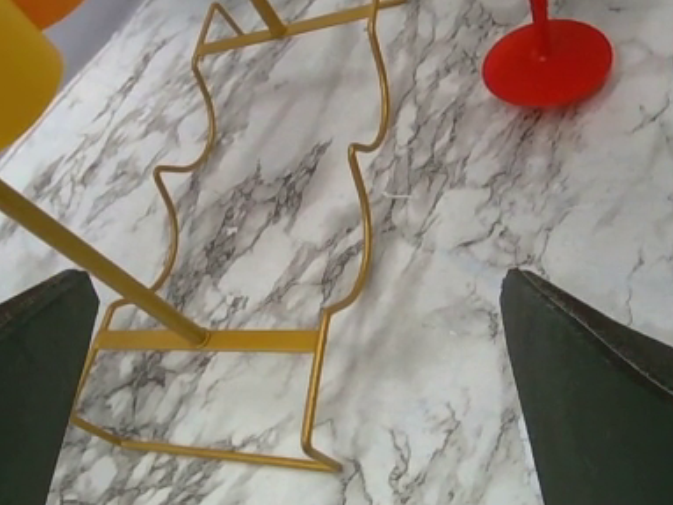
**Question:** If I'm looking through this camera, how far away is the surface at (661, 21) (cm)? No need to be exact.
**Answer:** 40 centimetres.

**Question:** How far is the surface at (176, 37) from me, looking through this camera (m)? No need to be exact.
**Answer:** 0.63 metres.

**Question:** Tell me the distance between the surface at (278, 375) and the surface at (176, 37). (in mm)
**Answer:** 371 millimetres.

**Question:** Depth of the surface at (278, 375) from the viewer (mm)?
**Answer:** 403 millimetres.

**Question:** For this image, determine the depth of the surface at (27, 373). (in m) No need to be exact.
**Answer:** 0.12 metres.

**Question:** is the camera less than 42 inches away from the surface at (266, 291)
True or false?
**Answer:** True.

